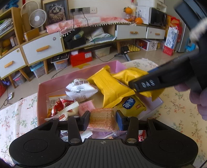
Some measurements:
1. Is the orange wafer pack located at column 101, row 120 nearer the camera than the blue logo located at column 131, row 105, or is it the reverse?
Measured from the camera, the closer of the orange wafer pack located at column 101, row 120 and the blue logo located at column 131, row 105 is the orange wafer pack.
